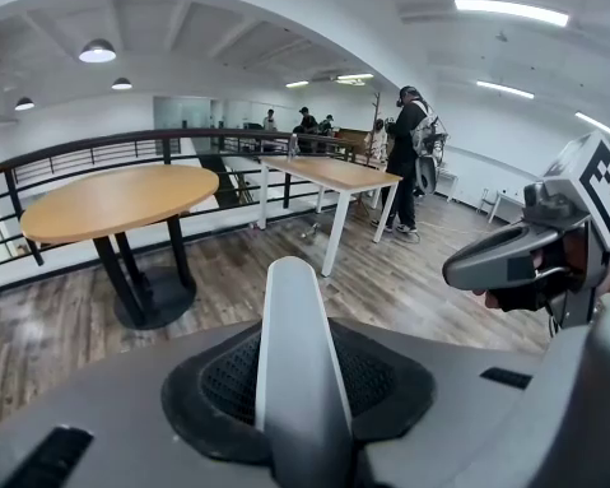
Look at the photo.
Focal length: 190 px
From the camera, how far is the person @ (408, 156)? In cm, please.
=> 181.3 centimetres.
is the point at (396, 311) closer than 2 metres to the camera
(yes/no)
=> Yes.
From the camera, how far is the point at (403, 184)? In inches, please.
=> 81.8 inches.
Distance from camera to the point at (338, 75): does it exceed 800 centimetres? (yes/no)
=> No.
